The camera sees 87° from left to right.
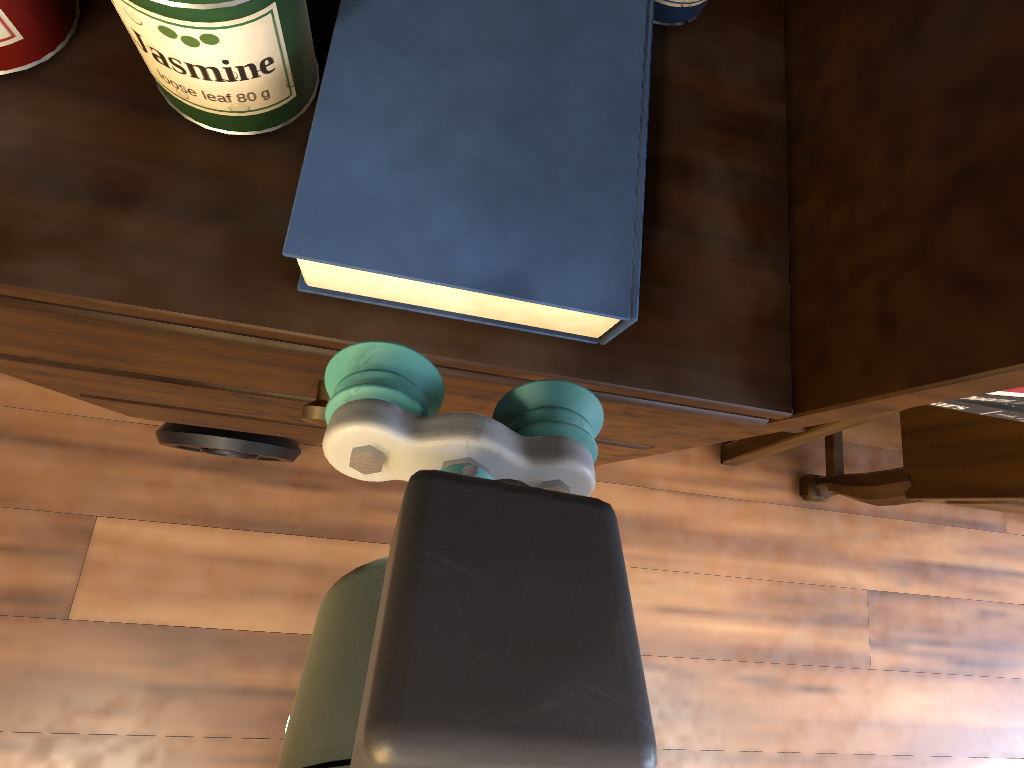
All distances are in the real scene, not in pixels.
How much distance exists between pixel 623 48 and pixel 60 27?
0.242 metres

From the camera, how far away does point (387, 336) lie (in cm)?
23.2

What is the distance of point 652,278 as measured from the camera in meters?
0.268

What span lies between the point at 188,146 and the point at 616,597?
0.258m

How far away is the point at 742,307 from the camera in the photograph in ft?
0.907

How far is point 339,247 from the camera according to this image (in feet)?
0.653

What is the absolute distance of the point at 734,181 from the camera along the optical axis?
0.962ft

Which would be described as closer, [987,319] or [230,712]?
[987,319]

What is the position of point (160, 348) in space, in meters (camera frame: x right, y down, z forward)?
(-0.170, -0.017, 0.259)

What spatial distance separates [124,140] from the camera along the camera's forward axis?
22.5 centimetres

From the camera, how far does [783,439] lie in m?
0.756

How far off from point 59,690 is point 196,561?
202 mm

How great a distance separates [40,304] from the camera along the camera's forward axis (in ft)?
0.715

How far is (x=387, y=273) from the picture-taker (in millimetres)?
201

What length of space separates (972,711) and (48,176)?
4.554 ft

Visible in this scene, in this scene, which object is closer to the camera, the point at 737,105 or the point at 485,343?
the point at 485,343

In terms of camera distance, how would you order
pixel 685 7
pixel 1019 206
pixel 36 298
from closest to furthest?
1. pixel 1019 206
2. pixel 36 298
3. pixel 685 7

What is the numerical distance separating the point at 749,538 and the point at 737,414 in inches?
29.04

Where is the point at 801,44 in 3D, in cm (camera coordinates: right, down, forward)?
(16.8, -19.7, 31.1)

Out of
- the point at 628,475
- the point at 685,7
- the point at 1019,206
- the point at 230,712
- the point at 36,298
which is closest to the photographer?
the point at 1019,206

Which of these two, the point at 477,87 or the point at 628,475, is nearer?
the point at 477,87

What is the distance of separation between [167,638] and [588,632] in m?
0.839

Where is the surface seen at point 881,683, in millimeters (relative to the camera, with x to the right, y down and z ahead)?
(627, 508, 908)
